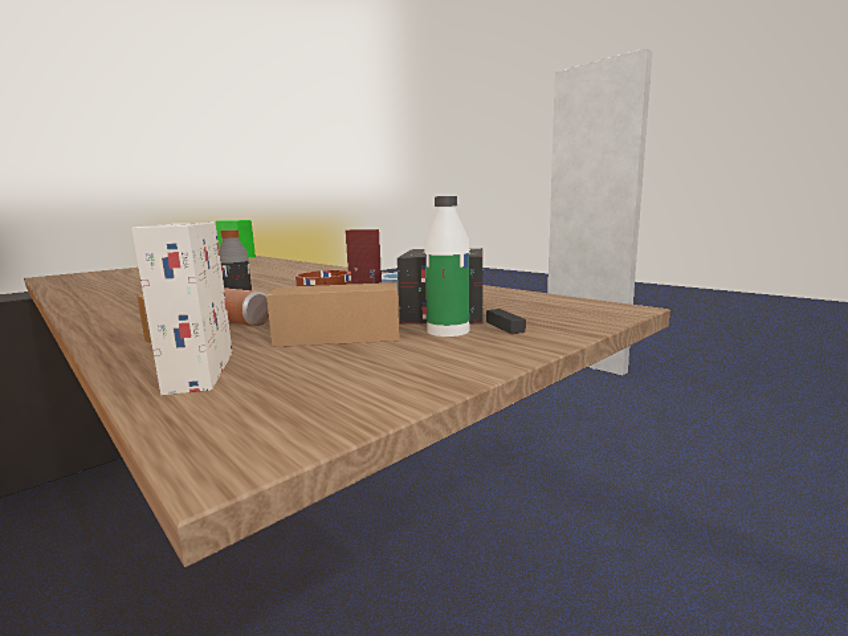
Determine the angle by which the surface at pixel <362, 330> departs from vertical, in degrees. 0
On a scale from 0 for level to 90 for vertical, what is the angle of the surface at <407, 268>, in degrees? 90
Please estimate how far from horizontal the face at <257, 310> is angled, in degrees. 90
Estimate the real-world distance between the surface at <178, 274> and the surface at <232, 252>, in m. 0.423
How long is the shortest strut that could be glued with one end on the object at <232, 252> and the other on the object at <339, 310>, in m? 0.246
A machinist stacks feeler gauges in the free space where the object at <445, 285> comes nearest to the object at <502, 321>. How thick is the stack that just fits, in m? 0.039
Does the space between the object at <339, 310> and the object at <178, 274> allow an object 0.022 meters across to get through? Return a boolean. True
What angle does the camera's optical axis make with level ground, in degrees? 14
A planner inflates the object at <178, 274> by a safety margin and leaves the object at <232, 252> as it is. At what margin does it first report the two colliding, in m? 0.297
